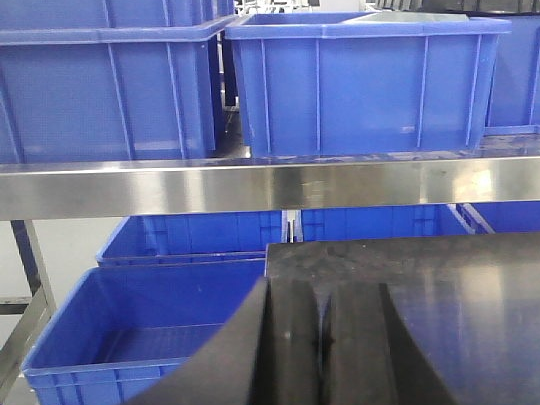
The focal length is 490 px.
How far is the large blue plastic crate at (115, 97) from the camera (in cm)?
60.3
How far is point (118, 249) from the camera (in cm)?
131.0
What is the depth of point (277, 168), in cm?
59.9
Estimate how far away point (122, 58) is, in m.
0.586
